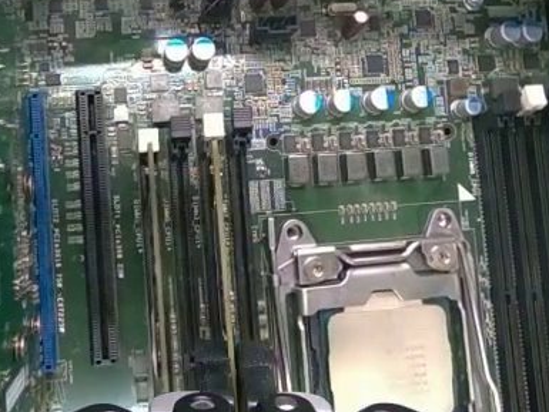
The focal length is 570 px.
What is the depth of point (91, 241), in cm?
19.0
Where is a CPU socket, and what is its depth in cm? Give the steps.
Position in the image: (392, 334)
Edge pixels: (277, 337), (482, 324)
Size in the image = √((482 − 277)² + (337 − 324)²) = 205 px
Physical size ≈ 7.4 cm
Depth = focal length × physical size ÷ size in the image = 570 × 7.4 ÷ 205 = 20.6 cm
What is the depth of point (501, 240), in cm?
20.3
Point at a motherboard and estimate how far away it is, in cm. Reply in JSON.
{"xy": [385, 42], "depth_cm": 20.9}
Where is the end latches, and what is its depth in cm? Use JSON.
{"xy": [214, 124], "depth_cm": 18.0}
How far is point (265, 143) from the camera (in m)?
0.200
